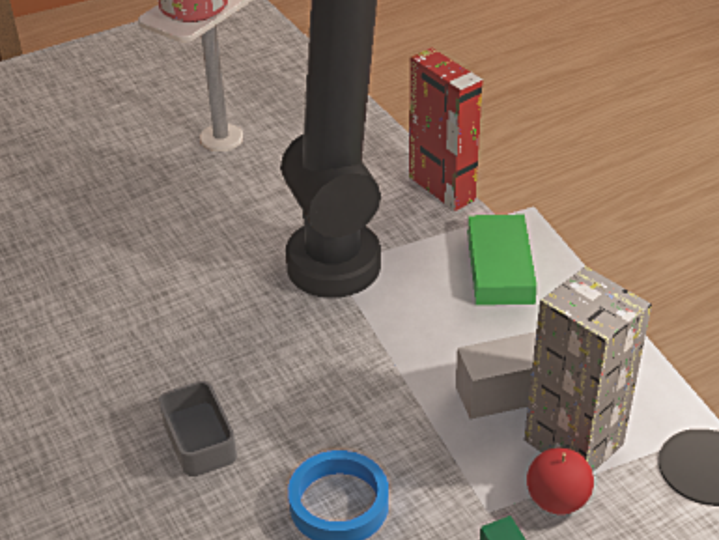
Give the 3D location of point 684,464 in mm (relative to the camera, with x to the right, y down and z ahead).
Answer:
(320, 191, 1191)

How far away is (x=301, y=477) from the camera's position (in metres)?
1.161

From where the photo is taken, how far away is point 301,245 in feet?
4.602

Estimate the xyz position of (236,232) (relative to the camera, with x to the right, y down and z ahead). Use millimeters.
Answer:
(-151, -46, 1478)

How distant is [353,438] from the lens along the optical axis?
4.031 ft

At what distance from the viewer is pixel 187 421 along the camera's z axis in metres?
1.245

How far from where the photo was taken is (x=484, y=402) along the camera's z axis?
4.045 feet

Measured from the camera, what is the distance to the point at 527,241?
1409mm

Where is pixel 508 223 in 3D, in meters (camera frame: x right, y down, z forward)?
(0.177, -0.055, 1.435)

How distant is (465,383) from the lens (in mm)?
1234

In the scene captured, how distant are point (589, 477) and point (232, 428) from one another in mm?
350

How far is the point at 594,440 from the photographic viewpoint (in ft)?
3.770

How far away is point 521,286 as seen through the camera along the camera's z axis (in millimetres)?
1353
